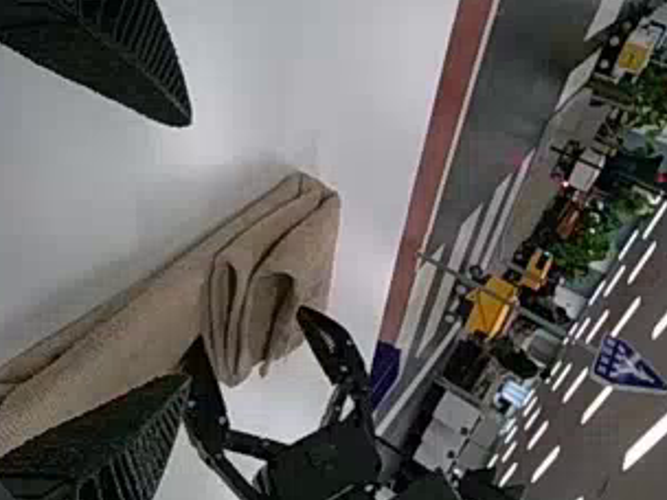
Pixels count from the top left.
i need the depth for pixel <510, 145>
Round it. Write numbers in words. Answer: four hundred fifty-eight centimetres
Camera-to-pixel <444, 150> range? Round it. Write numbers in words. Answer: three hundred twenty-one centimetres
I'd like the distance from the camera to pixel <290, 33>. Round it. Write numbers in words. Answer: thirty-two centimetres
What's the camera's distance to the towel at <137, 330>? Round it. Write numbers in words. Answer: thirty centimetres
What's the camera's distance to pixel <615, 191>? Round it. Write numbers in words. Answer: seven hundred seventy-six centimetres
